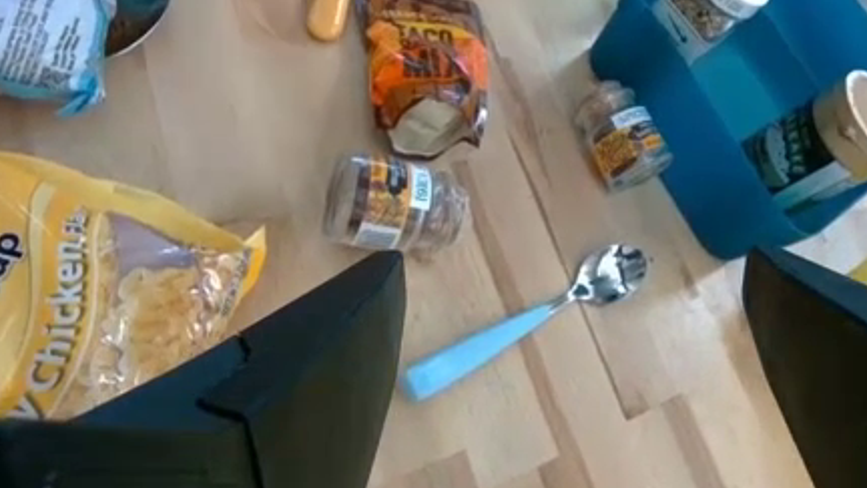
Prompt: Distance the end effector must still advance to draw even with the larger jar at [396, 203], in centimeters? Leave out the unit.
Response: 16.0

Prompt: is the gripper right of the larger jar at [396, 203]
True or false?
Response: true

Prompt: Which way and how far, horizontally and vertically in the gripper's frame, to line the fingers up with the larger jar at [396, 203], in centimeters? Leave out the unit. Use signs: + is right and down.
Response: [-6.8, 5.5]

